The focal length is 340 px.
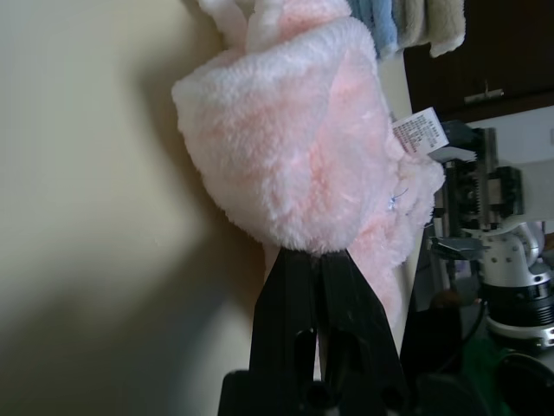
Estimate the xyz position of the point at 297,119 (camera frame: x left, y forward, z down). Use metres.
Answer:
(-0.006, 0.096, -0.027)

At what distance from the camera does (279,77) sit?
9.3 cm

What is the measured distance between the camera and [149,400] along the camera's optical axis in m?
0.103

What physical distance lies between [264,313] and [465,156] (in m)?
0.286

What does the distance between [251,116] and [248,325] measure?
93 mm

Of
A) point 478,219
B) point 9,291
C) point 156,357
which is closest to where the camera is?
point 9,291

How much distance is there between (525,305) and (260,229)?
35.1cm

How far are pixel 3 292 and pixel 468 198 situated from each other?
1.061 feet

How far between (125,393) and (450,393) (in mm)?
86

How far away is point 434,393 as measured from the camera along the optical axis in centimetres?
6.1

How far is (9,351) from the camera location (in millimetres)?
75

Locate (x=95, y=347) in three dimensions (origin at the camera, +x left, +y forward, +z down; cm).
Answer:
(4.9, 9.1, 3.6)

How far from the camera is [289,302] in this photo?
83 mm

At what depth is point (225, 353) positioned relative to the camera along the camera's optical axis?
0.436ft

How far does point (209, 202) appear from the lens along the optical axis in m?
0.135

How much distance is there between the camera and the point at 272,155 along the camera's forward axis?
94mm

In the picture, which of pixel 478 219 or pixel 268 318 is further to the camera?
pixel 478 219

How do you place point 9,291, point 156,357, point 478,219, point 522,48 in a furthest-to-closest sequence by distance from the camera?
1. point 522,48
2. point 478,219
3. point 156,357
4. point 9,291

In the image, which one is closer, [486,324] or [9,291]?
[9,291]

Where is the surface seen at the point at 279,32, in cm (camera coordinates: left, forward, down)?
(0.0, 10.6, -5.7)

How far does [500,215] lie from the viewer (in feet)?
0.935

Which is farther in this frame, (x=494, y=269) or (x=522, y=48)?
(x=522, y=48)
